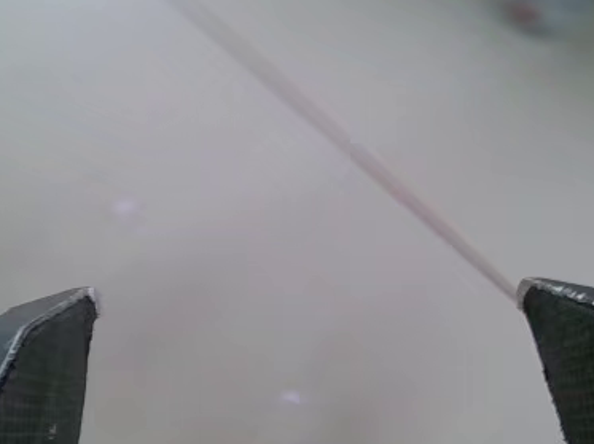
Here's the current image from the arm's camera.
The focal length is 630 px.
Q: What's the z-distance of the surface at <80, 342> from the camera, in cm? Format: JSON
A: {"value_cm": 8.9}
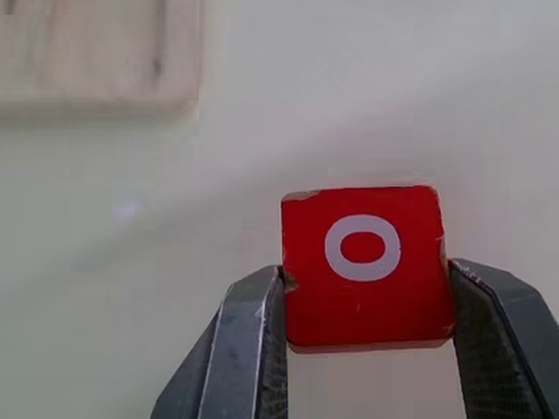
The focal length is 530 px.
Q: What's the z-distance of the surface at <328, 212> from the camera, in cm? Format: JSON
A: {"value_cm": 10.5}
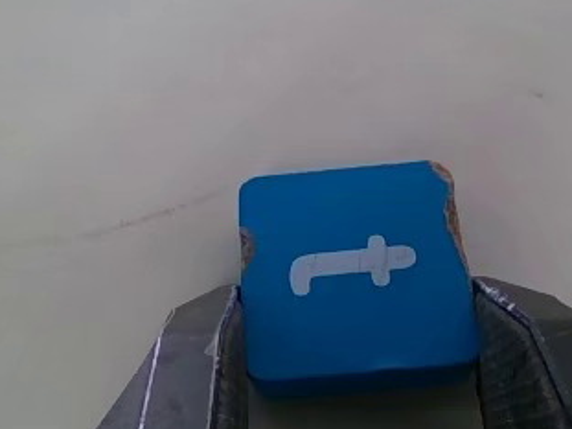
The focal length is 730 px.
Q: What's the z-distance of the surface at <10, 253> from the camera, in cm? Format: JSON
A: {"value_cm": 12.0}
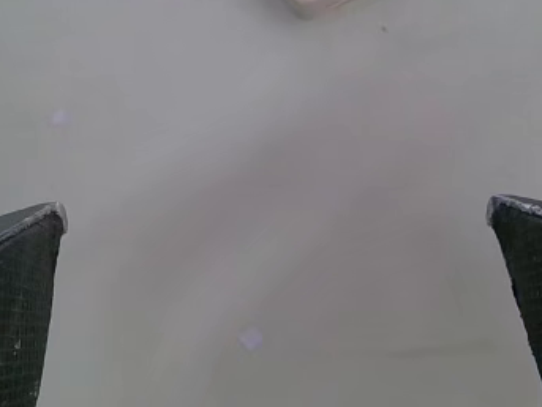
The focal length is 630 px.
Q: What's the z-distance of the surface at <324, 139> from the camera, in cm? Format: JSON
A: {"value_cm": 18.6}
